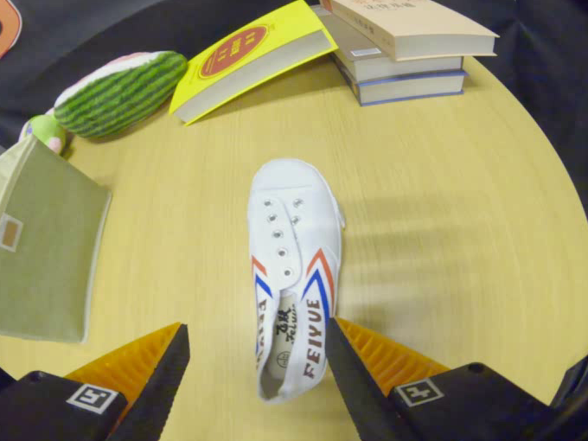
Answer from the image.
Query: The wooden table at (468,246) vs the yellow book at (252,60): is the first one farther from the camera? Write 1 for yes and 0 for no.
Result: 0
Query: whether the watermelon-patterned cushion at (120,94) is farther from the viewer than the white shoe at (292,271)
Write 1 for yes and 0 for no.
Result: 1
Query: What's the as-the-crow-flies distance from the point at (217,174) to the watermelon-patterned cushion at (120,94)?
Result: Between the point at (217,174) and the watermelon-patterned cushion at (120,94), the distance is 25.2 centimeters.
